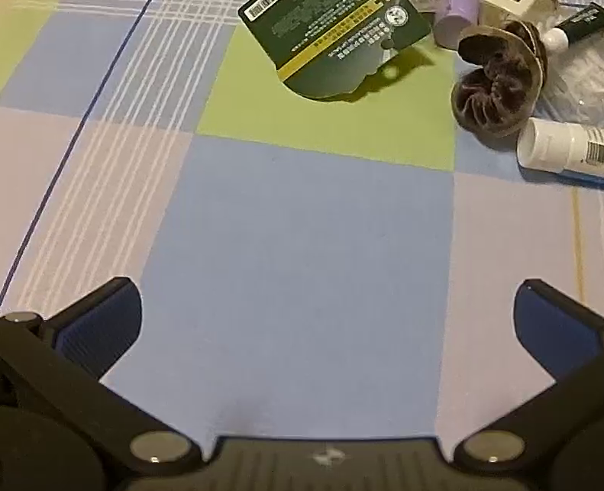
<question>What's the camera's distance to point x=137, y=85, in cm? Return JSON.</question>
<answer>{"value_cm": 33.2}</answer>
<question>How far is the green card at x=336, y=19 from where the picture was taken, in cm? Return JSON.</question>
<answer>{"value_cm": 32.5}</answer>
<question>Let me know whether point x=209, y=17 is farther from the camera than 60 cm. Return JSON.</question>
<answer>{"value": false}</answer>
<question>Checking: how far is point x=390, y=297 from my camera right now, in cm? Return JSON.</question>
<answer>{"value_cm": 26.7}</answer>
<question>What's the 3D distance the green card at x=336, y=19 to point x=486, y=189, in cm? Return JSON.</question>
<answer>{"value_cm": 13.7}</answer>
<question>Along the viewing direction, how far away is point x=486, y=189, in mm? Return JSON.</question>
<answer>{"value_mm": 292}</answer>
